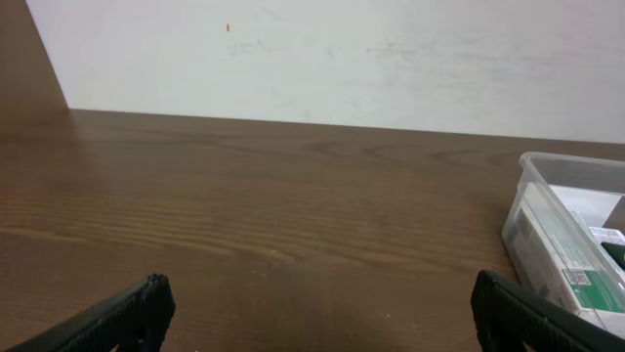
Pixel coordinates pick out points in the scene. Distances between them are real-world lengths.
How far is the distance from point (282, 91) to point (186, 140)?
7.69 inches

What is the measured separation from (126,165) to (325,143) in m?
0.314

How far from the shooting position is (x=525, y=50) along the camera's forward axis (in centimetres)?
52.3

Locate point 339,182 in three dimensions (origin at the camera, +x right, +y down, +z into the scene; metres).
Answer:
(0.034, 0.008, 0.454)

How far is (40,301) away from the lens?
27.6 cm

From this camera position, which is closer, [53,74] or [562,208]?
[562,208]

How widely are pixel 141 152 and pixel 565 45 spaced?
71.3 centimetres

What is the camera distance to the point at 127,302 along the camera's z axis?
74mm

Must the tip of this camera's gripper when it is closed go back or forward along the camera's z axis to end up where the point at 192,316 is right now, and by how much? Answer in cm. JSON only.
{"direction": "forward", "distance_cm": 17.5}

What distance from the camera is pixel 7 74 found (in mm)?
531

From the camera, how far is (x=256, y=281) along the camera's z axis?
0.996ft

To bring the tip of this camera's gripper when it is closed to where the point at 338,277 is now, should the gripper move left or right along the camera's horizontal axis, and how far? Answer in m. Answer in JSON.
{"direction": "right", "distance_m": 0.024}

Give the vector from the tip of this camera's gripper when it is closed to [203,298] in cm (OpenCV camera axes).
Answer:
(-10.0, 7.6, 19.1)

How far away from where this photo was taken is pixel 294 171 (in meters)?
0.473

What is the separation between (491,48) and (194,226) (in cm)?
53.6

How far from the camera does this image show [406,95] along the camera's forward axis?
22.82 inches

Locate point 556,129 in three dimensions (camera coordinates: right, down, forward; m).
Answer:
(0.454, -0.089, 0.591)

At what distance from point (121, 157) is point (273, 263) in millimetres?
329

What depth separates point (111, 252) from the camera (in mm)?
327

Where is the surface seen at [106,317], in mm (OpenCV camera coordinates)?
(-44, 30, 67)

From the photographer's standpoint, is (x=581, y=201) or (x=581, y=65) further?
(x=581, y=65)

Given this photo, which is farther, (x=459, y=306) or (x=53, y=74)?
(x=53, y=74)

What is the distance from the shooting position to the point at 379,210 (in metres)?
0.402

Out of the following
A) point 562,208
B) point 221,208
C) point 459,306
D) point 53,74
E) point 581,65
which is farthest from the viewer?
point 53,74

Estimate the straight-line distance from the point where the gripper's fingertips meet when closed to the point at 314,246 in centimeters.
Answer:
25.3

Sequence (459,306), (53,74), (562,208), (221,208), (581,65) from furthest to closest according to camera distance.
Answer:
(53,74) → (581,65) → (221,208) → (562,208) → (459,306)

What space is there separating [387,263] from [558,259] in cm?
14.5
